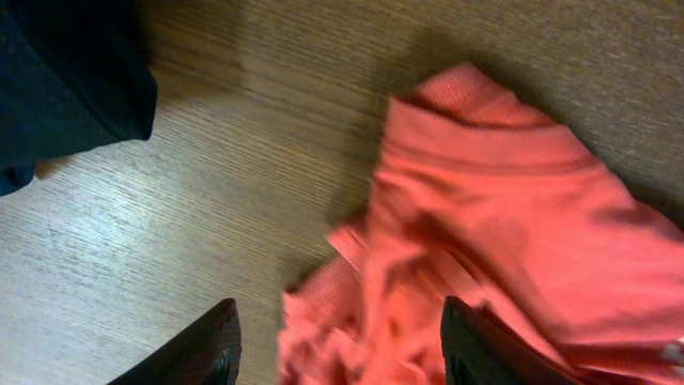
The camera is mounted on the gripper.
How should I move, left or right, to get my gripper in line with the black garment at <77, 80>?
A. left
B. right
A
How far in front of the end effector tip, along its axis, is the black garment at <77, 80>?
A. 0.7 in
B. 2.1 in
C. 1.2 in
B
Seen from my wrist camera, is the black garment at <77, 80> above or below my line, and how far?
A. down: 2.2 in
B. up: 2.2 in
B
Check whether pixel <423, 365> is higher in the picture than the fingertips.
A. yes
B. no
B
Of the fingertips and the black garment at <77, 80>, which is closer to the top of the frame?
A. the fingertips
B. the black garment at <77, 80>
B
